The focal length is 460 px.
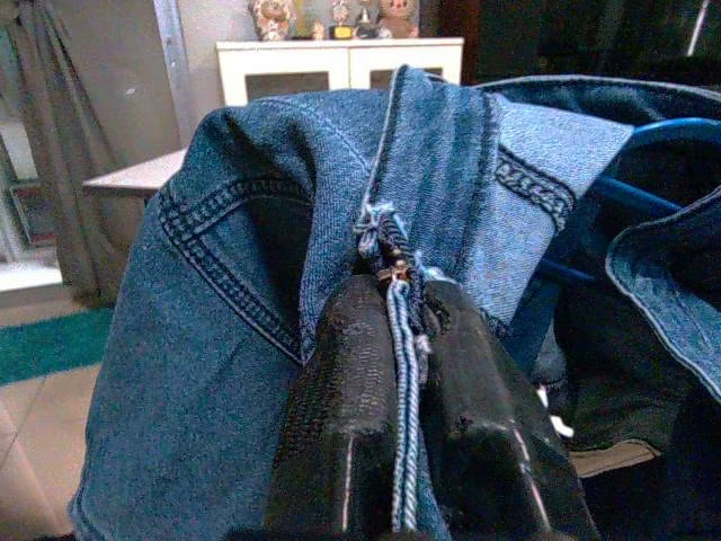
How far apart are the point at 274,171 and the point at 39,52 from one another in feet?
4.46

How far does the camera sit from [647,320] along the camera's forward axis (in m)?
0.16

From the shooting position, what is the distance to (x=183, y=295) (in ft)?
0.46

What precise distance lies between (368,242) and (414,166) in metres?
0.04

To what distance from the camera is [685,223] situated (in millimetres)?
161

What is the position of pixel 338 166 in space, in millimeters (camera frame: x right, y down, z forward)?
(-6, -24, 107)

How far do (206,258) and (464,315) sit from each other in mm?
92

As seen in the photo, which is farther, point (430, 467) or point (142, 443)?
point (142, 443)

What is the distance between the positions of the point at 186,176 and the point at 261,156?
2.7cm

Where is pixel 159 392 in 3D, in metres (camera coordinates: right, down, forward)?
(-0.062, 0.037, 0.137)

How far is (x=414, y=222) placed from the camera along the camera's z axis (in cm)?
11.1

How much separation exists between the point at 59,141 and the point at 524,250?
1.38m

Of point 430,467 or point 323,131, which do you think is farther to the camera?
point 323,131

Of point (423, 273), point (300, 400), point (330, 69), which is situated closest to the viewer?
point (300, 400)

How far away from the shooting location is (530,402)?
0.06 metres

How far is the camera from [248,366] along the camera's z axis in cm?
13.4

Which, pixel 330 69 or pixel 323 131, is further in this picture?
pixel 330 69

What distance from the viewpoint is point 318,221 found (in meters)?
0.10

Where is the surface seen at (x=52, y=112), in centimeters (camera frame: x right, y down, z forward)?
(-79.4, -40.1, 115.3)

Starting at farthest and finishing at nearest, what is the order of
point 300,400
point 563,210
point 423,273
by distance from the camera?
1. point 563,210
2. point 423,273
3. point 300,400

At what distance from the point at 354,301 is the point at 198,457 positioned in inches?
3.44

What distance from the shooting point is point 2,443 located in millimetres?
1002

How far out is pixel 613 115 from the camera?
182 millimetres
